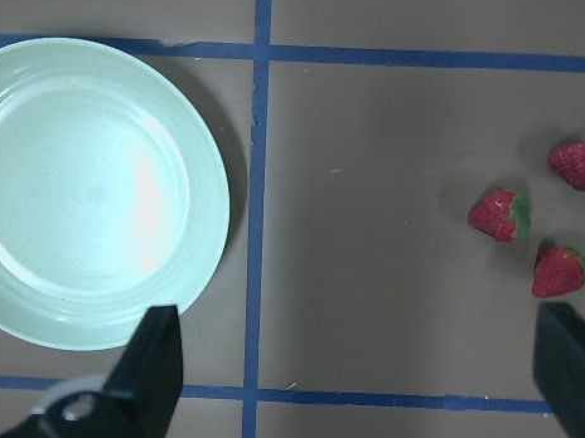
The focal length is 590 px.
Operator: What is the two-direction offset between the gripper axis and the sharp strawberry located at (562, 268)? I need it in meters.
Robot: right: 0.138 m and down: 0.061 m
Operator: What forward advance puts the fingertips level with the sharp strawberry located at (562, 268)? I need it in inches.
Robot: 7.9 in
